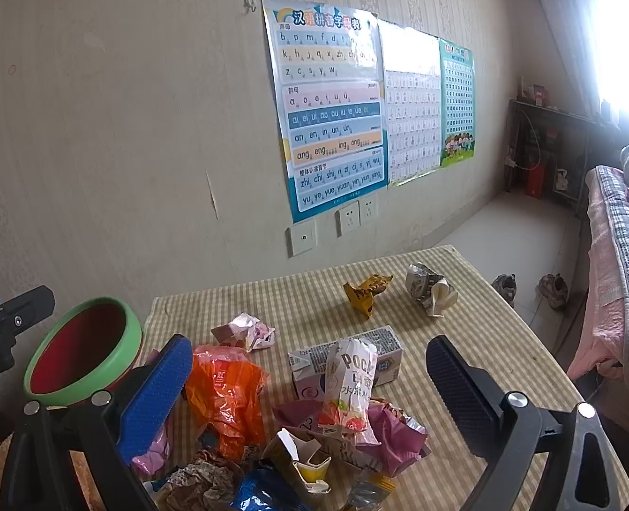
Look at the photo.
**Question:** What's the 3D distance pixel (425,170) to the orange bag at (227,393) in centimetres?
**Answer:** 108.9

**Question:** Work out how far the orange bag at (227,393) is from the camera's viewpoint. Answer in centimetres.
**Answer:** 23.0

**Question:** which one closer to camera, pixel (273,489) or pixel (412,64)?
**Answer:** pixel (273,489)

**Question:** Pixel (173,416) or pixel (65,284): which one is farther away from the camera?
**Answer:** pixel (65,284)

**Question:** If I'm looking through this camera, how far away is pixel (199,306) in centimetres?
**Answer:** 41.6

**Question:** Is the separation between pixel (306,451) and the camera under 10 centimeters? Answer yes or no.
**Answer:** No

